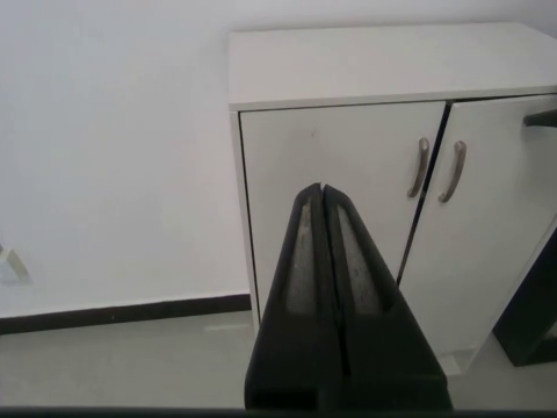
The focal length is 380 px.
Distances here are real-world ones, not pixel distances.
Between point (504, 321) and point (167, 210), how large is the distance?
3.264 ft

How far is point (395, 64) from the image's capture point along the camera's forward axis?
55.6 cm

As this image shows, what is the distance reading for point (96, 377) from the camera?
1.085m

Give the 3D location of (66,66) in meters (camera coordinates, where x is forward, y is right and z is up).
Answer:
(0.724, -0.393, 0.264)

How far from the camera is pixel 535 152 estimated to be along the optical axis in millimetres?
568

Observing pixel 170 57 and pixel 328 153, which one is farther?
pixel 170 57

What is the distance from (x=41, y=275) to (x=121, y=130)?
52.5cm

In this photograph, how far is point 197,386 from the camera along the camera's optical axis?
1061 mm

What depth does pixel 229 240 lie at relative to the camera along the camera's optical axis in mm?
1038

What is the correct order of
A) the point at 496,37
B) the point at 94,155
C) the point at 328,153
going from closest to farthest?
the point at 328,153, the point at 496,37, the point at 94,155

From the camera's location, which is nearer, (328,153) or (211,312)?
(328,153)

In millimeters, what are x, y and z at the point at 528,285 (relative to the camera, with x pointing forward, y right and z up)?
(976, 659, -200)

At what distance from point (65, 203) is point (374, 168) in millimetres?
736

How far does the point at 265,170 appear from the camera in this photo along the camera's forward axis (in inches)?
20.27

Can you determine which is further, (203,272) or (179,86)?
(203,272)

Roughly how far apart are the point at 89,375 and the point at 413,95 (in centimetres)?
111.8

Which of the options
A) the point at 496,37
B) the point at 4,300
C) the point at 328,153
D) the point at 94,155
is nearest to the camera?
the point at 328,153

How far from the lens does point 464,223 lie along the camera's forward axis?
0.647 metres

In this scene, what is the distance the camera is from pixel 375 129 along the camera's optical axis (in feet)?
1.652

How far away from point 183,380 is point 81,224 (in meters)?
0.507

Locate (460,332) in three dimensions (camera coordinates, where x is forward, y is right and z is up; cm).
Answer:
(89.9, 43.8, -29.8)

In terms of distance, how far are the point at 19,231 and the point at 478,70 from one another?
103.8cm

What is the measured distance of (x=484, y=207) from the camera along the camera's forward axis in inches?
24.73
